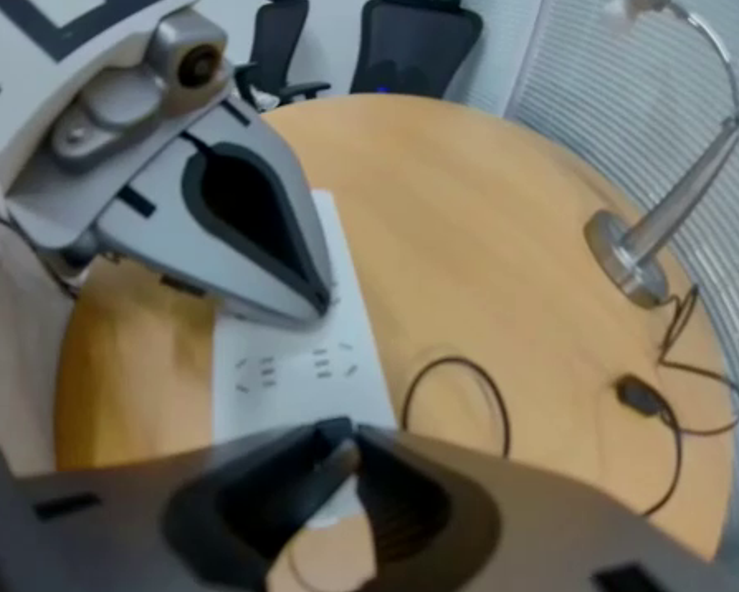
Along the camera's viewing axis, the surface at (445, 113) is 45.9 centimeters out.
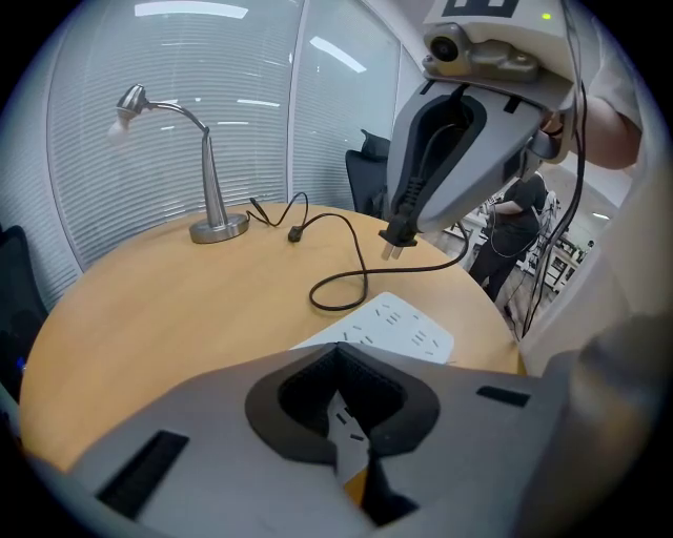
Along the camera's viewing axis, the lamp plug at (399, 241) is 9.8 centimeters out.
